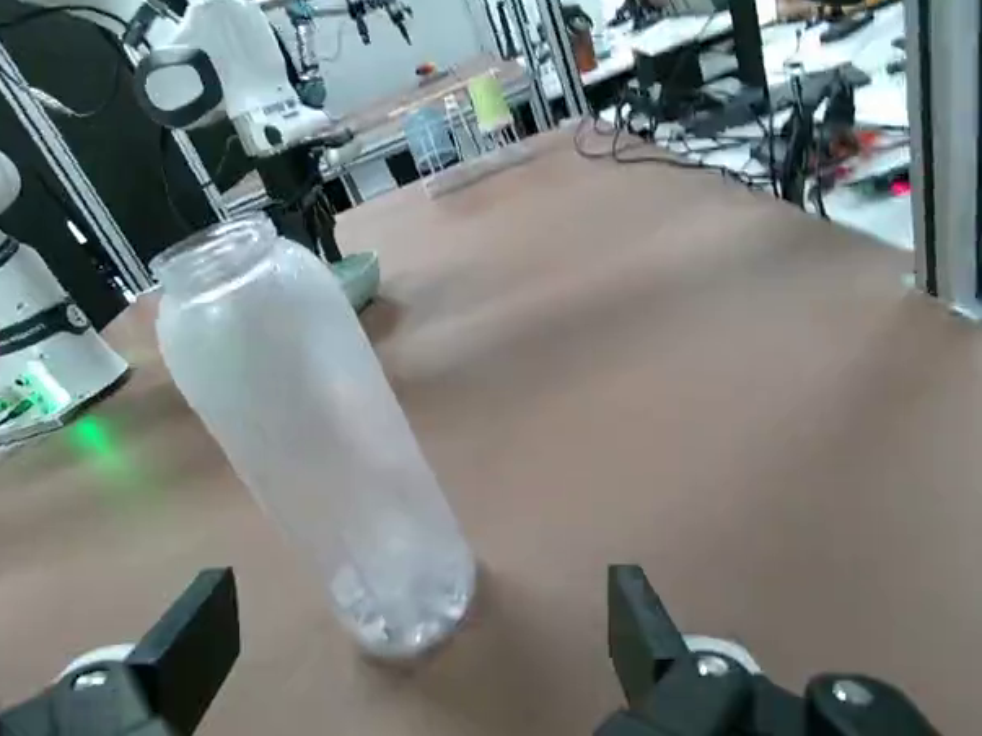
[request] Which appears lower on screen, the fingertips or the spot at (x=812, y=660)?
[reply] The spot at (x=812, y=660)
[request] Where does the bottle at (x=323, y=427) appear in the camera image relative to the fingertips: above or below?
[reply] Above
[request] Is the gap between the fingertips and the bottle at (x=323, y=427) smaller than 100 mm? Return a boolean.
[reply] False
